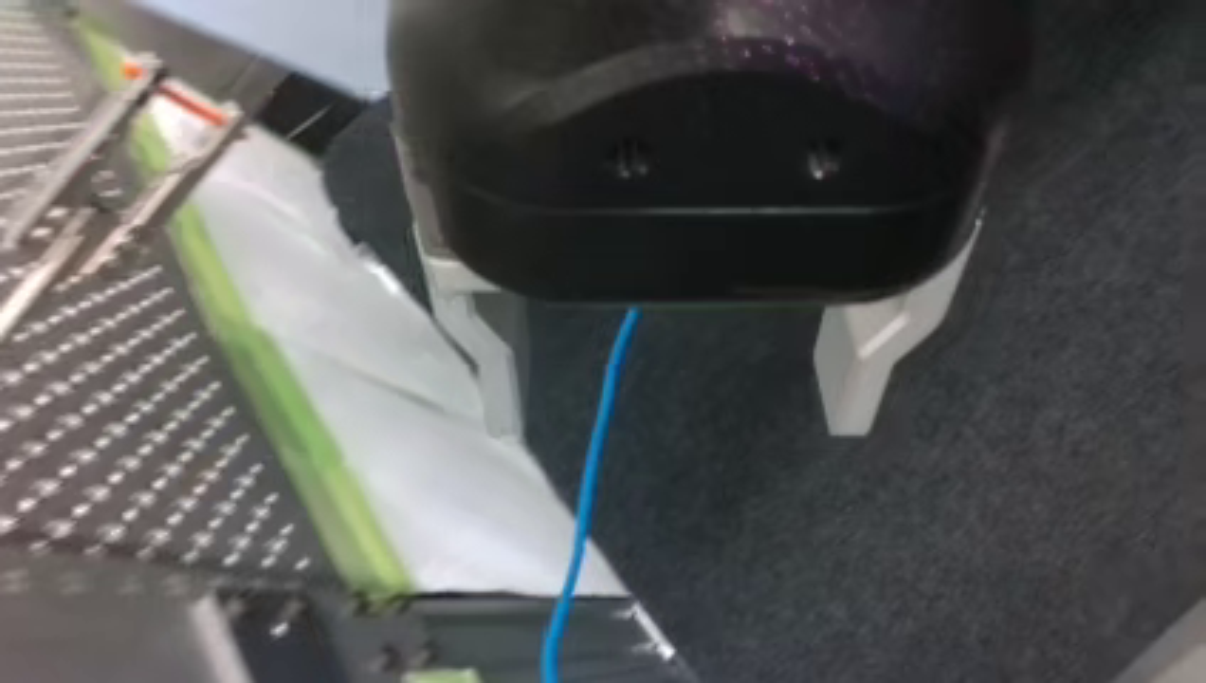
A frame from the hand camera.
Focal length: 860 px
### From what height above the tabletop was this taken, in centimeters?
22.5cm

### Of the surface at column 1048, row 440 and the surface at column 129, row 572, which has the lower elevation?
the surface at column 129, row 572

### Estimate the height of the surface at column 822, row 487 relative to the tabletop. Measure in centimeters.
17.3cm

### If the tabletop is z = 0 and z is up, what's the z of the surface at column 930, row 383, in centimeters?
28.6cm

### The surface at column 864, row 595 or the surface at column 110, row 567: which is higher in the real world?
the surface at column 864, row 595

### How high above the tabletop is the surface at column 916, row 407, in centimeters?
26.6cm

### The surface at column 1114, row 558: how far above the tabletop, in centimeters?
28.5cm

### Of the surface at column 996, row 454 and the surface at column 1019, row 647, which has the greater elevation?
the surface at column 996, row 454

